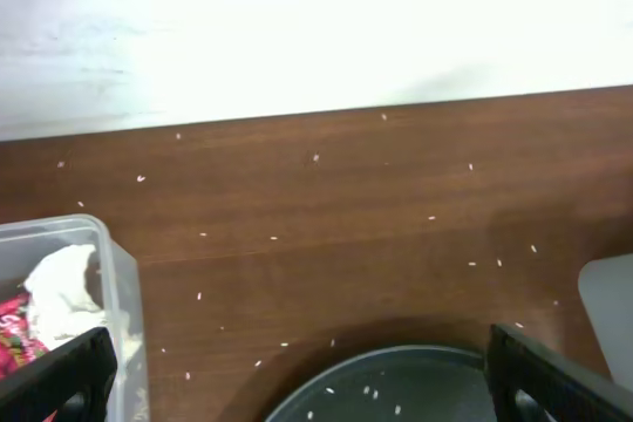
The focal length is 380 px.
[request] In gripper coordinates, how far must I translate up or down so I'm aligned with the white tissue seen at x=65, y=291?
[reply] 117 mm down
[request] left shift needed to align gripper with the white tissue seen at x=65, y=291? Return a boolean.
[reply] True
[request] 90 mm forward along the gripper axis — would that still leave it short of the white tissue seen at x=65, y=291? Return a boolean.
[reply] True
